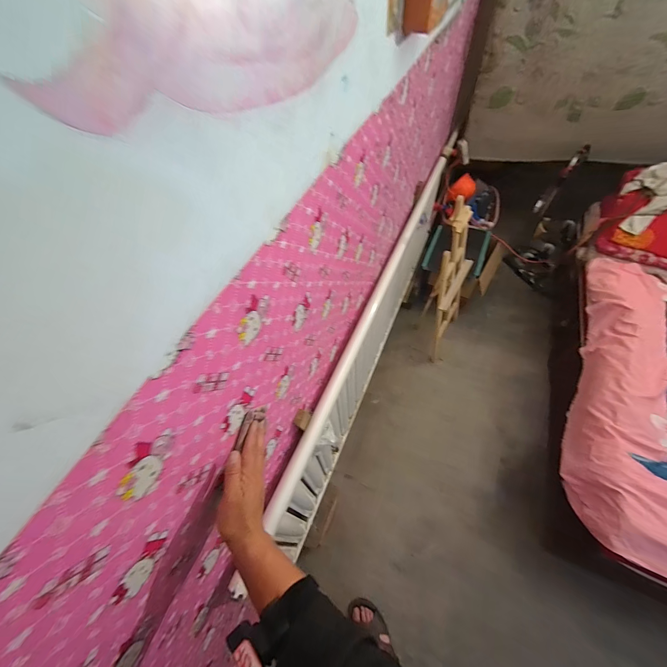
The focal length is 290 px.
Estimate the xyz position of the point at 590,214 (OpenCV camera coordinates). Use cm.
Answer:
(139.8, -64.6, 158.1)

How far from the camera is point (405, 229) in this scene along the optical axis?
124.7cm

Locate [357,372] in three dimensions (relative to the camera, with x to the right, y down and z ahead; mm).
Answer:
(110, 179, 1344)

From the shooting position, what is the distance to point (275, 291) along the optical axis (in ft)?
1.57

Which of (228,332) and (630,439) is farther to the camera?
(630,439)

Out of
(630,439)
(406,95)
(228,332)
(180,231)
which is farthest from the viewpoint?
(630,439)

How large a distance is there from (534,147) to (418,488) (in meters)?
1.98

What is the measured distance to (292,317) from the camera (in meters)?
0.57

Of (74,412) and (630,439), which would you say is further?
(630,439)

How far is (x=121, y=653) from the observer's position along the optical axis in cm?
39.5

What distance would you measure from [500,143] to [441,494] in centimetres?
191.4

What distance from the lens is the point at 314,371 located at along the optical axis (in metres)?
0.79

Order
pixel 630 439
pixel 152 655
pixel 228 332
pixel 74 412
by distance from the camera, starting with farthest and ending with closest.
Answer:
pixel 630 439 → pixel 152 655 → pixel 228 332 → pixel 74 412

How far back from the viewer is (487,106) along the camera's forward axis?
1545 millimetres

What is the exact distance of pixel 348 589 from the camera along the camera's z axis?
1187 mm

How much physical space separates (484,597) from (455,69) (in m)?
2.06

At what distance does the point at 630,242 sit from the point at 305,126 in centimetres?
168.3

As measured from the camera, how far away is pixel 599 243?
4.556 feet

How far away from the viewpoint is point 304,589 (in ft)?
1.25

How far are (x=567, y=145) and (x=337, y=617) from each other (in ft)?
7.61

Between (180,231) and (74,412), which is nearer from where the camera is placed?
(74,412)

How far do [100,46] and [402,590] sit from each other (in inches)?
62.47

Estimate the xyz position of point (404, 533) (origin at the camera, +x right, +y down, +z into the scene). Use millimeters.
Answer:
(302, 854, 1241)
